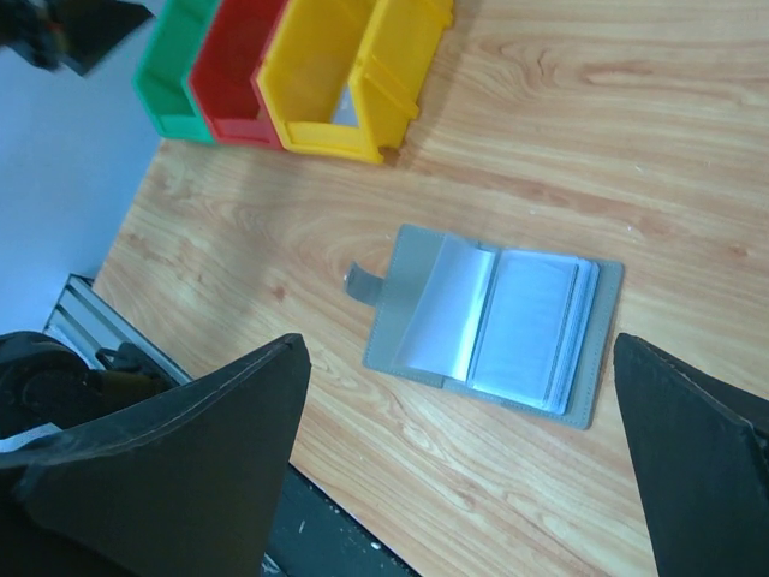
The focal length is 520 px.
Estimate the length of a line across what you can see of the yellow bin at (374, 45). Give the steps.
Physical size ≈ 14.2 cm
Opposite edges: (255, 81), (422, 81)
Size in pixels = 422 - 255 = 167 px
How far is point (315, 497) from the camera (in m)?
0.389
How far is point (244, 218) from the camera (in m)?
0.531
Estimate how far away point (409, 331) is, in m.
0.335
